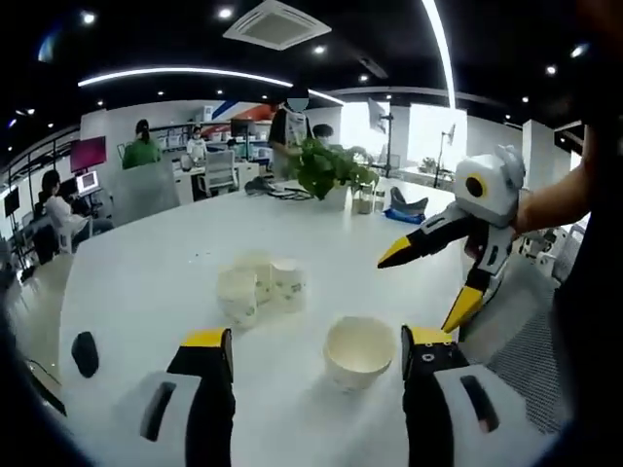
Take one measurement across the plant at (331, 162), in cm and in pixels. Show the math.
Real size ≈ 30.8 cm
Edge pixels: (297, 174), (366, 152)
Size in pixels = √((366 - 297)² + (174 - 152)²) = 72 px
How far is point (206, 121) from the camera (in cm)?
411.4
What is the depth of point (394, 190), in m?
0.834
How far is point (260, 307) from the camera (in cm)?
34.4
